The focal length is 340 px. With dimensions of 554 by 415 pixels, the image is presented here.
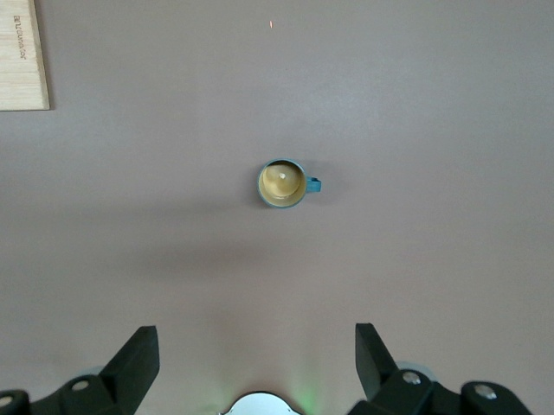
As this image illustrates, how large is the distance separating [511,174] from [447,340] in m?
0.35

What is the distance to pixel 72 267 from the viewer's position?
67.6 cm

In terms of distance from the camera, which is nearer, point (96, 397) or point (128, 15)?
point (96, 397)

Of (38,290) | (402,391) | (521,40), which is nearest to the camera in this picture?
(402,391)

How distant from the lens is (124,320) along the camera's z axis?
0.70 m

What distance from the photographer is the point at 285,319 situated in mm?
688

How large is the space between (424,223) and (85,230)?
2.188 feet

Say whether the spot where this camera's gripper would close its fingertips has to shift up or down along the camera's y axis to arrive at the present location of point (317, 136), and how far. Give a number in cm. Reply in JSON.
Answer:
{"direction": "up", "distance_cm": 19.4}

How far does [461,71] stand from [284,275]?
500 mm

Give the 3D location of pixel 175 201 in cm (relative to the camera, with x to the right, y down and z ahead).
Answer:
(-20.1, -1.4, 64.8)

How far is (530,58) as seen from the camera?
23.11 inches

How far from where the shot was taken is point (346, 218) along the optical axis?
647 mm

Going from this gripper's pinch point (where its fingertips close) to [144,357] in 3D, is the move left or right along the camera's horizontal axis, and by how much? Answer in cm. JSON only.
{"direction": "left", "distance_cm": 4.4}

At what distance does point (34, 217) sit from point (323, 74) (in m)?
0.62

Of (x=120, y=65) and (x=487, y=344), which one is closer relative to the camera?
(x=120, y=65)

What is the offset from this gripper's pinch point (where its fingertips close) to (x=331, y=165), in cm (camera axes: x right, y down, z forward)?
(11.0, -14.1, 46.5)

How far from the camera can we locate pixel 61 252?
2.202 ft

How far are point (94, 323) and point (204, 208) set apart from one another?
0.35 meters

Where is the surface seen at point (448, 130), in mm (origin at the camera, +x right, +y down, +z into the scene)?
(312, -144, 613)

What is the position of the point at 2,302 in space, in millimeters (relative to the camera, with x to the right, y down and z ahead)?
(-577, 195, 691)

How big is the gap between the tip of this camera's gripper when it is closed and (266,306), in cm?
53.9

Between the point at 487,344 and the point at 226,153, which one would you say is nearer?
the point at 226,153

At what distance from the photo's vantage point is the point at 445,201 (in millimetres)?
637

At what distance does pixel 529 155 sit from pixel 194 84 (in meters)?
0.63

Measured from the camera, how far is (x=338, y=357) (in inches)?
27.61

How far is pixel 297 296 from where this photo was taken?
2.226 ft

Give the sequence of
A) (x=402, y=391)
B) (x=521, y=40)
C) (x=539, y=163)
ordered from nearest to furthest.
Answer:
(x=402, y=391)
(x=521, y=40)
(x=539, y=163)
